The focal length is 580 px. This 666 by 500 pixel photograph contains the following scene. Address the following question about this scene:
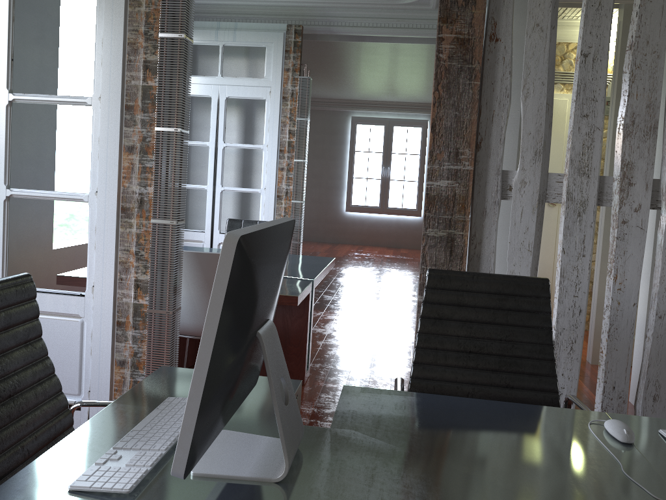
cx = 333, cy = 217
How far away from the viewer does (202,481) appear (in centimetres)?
108

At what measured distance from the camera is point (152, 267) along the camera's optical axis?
2543 millimetres

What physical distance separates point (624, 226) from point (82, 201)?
2292 millimetres

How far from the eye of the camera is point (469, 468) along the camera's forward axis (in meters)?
1.19

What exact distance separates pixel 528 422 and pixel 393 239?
34.9 feet

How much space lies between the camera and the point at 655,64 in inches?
86.2

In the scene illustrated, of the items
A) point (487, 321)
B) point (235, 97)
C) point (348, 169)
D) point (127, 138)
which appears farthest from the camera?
point (348, 169)

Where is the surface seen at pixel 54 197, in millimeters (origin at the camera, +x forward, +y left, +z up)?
(2606, 1258, 91)

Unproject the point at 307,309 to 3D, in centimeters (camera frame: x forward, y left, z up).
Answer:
(364, 16, -58)

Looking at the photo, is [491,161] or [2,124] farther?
[2,124]

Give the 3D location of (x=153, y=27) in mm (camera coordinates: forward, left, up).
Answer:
(2476, 771, 817)

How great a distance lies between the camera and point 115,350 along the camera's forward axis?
258cm

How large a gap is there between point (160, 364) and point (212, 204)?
3318mm

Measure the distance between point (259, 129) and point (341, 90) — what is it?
5.02 meters

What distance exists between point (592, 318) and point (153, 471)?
424 centimetres

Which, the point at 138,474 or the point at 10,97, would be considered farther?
the point at 10,97

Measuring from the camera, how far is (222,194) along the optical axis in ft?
19.9

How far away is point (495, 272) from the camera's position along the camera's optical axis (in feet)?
8.43

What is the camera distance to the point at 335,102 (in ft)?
39.3

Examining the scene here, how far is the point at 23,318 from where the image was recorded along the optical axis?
1.44m

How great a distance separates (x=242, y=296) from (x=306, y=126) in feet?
15.4

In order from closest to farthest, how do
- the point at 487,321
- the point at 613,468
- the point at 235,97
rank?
the point at 613,468 → the point at 487,321 → the point at 235,97

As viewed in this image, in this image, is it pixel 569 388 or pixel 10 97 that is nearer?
pixel 569 388
